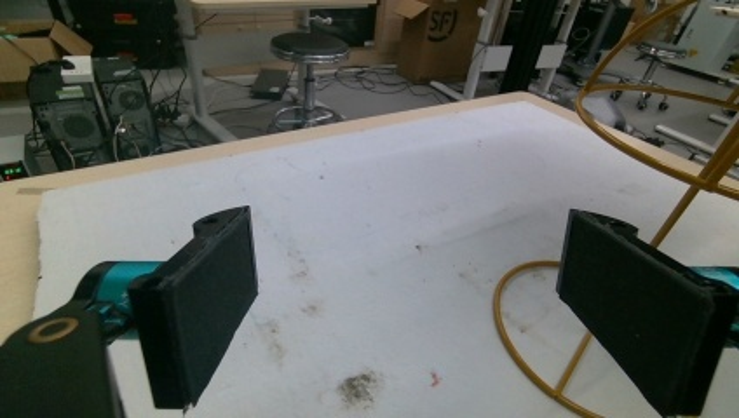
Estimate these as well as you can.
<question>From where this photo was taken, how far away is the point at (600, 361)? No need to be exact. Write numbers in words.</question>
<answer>twenty-nine centimetres</answer>
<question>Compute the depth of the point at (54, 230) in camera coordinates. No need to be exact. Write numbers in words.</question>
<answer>thirty-five centimetres</answer>
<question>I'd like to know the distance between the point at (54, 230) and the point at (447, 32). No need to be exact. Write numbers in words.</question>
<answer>two hundred eighty-one centimetres</answer>
